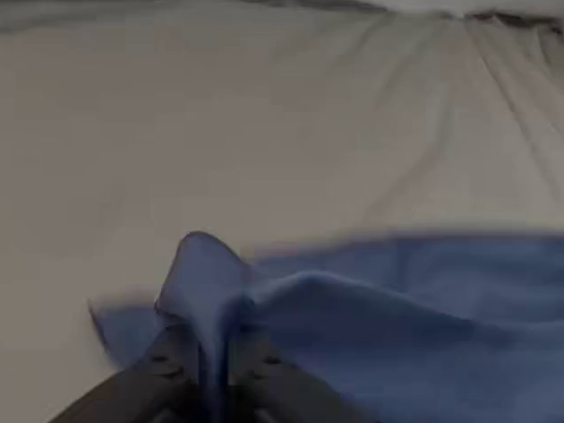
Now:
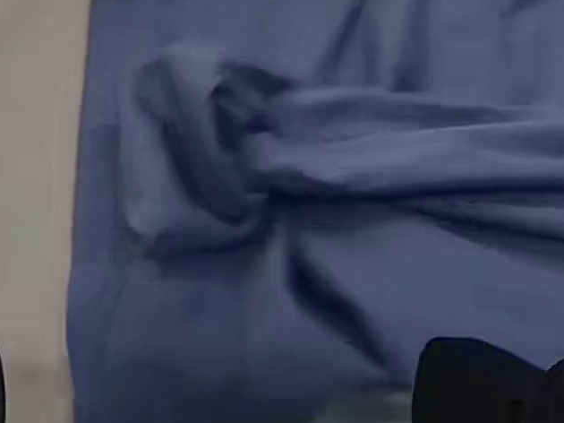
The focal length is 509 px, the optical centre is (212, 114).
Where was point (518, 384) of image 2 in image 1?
on the gripper
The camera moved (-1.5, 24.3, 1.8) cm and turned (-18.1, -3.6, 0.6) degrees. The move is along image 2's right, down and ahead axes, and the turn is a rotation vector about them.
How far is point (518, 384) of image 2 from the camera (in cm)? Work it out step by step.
Match in image 1: it moves with the camera, so can't triangulate
Estimated depth ≈ 6.8 cm
